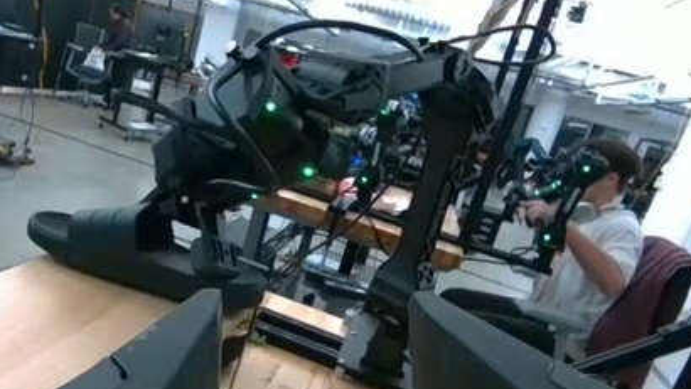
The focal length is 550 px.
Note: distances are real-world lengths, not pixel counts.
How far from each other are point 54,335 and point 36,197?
345.6 centimetres

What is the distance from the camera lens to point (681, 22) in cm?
477.6

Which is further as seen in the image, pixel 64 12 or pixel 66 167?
pixel 64 12

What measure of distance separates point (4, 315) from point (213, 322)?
0.388 metres

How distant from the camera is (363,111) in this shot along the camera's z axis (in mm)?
467

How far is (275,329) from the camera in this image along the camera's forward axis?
0.811m

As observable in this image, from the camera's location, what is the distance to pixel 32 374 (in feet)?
1.087

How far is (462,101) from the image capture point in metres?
0.542

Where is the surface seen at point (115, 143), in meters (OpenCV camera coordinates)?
(-2.262, -0.501, 5.149)

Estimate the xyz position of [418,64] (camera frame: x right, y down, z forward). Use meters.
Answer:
(0.064, -0.117, 0.515)

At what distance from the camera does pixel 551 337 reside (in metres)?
2.106

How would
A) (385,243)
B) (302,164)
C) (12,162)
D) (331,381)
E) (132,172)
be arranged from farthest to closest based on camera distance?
(132,172), (12,162), (385,243), (331,381), (302,164)

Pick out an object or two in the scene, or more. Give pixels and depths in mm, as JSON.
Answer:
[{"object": "seated person", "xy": [590, 253], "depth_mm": 1990}]

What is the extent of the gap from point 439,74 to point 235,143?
7.91 inches

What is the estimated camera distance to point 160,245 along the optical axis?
20.39 inches

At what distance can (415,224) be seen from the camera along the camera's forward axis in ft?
2.223

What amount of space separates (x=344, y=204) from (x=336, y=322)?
99.1 cm

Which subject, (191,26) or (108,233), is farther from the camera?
(191,26)
